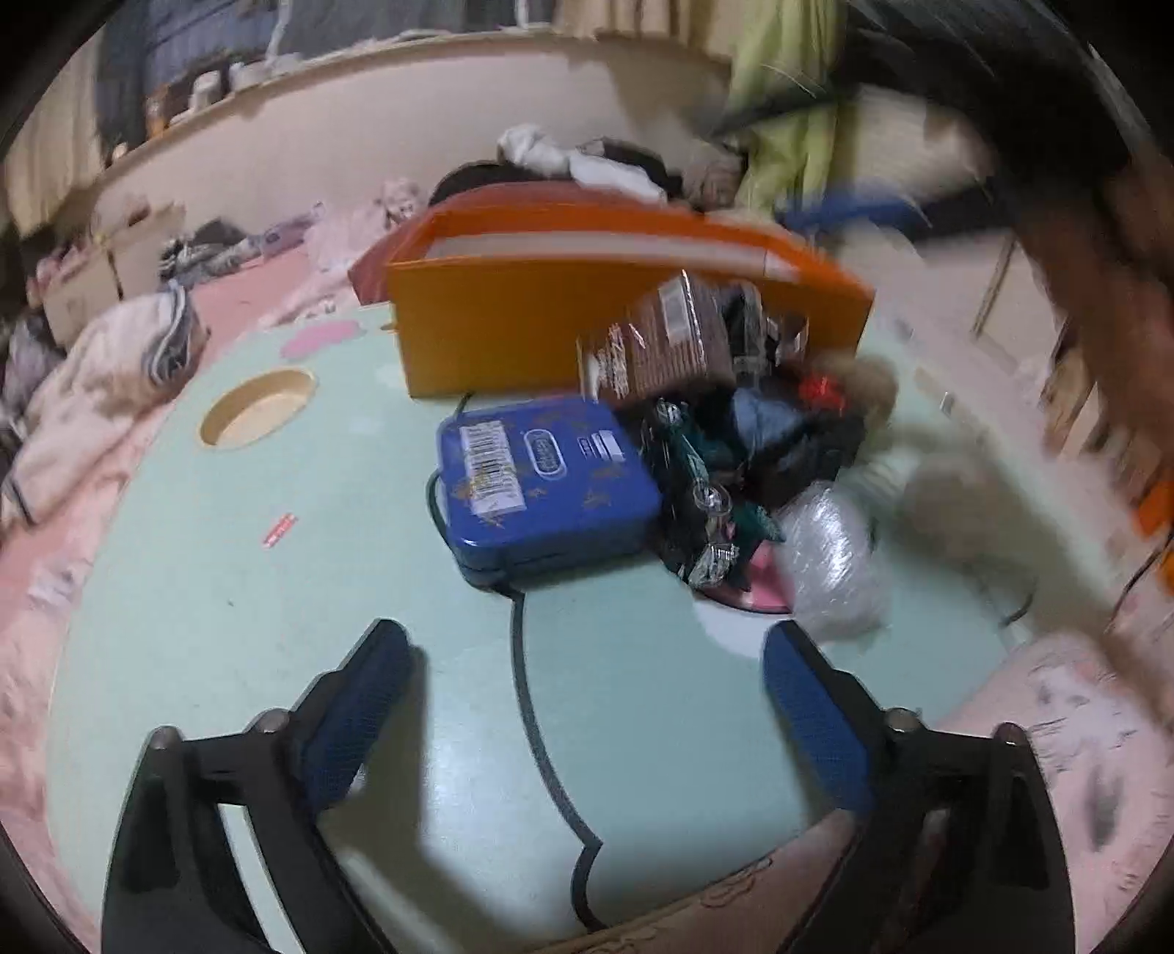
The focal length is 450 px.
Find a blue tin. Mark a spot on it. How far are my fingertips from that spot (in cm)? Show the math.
Where the fingertips would meet: at (585, 616), depth ≈ 13.1 cm
Blue tin: at (548, 485), depth ≈ 13.3 cm
Ahead = object depth - fingertip depth = 13.3 - 13.1 = 0.2 cm
Right of the fingertips ≈ -1.1 cm
Down from the fingertips ≈ -3.9 cm
Distance = sqrt(ahead^2 + right^2 + down^2) = sqrt(0.2^2 + (-1.1)^2 + (-3.9)^2) = 4.1 cm
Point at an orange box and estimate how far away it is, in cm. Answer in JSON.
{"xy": [499, 279], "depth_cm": 16.2}
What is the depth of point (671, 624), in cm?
12.6
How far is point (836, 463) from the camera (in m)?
0.145
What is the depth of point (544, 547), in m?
0.125
